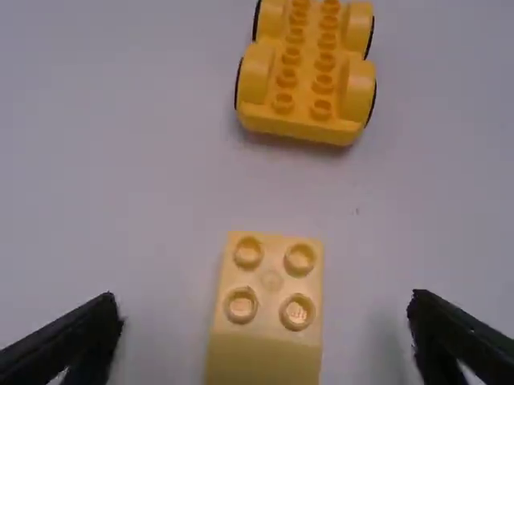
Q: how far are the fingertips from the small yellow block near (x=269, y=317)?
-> 0.8 centimetres
